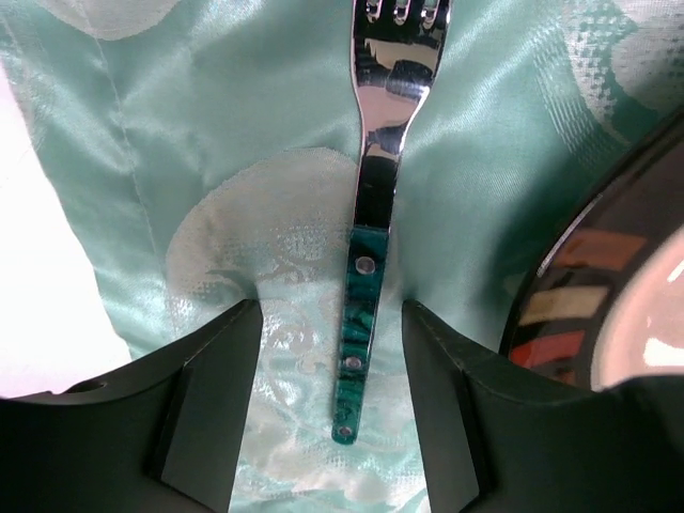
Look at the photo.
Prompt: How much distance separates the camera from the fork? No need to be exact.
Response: About 10 centimeters.

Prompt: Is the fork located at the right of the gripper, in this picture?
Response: yes

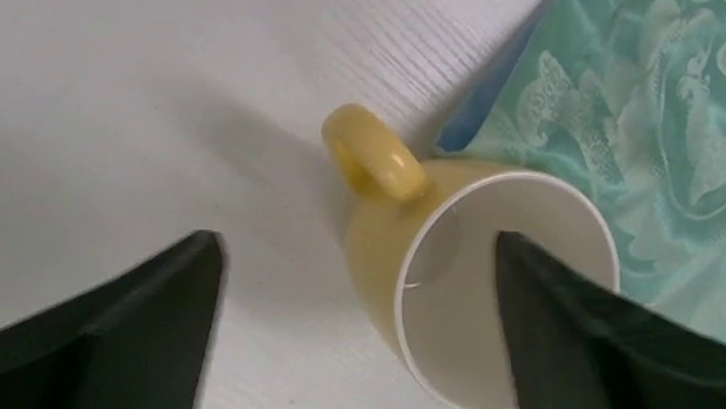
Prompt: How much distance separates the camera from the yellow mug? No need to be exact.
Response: About 19 centimeters.

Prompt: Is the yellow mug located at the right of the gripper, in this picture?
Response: yes

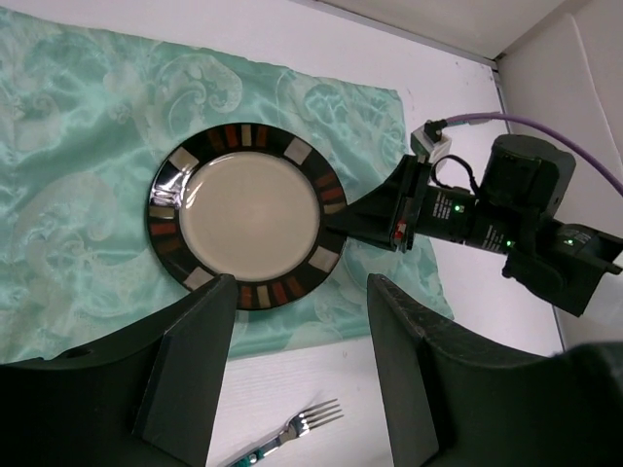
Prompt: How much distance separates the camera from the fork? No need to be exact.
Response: About 44 centimeters.

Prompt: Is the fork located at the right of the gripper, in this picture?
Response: yes

